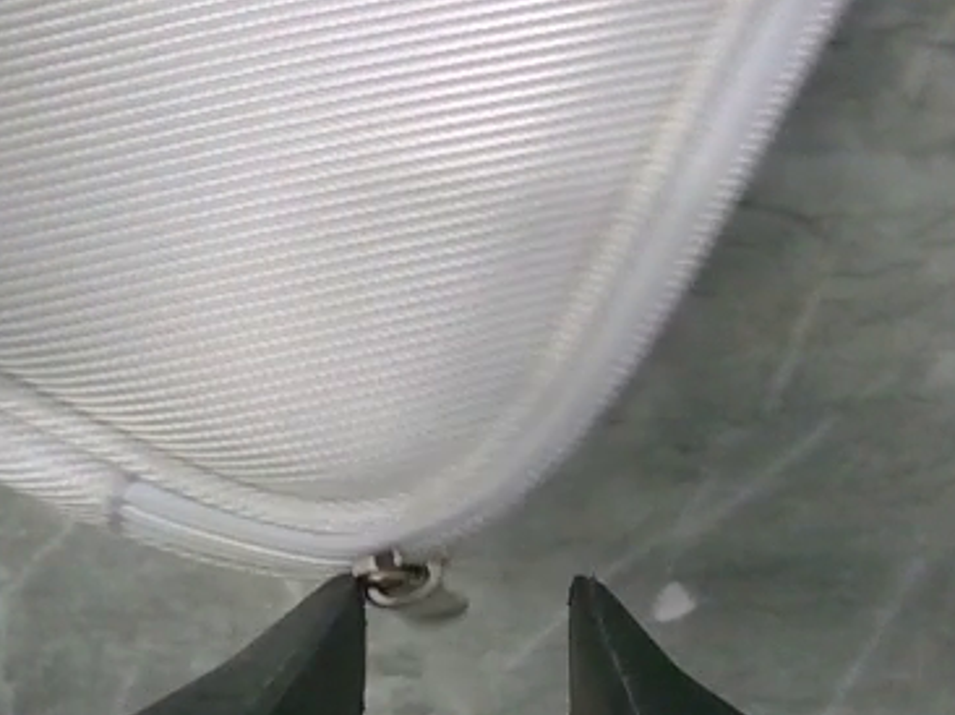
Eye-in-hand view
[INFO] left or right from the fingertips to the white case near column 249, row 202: left
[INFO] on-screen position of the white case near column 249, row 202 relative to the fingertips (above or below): above
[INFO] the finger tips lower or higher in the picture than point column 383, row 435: lower
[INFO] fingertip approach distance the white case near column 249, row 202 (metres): 0.03
